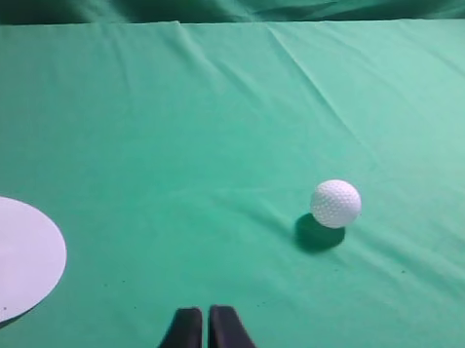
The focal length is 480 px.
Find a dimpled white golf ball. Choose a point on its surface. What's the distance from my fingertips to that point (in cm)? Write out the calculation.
Where the fingertips would meet: at (209, 344), depth ≈ 12.0 cm
Dimpled white golf ball: at (334, 204), depth ≈ 37.7 cm
Ahead = object depth - fingertip depth = 37.7 - 12.0 = 25.7 cm
Right of the fingertips ≈ 10.3 cm
Down from the fingertips ≈ -4.3 cm
Straight-line distance = √(ahead² + right² + down²) = √(25.7² + 10.3² + (-4.3)²) = 28.0 cm
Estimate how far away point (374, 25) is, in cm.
73.1
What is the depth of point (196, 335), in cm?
10.0
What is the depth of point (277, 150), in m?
0.476
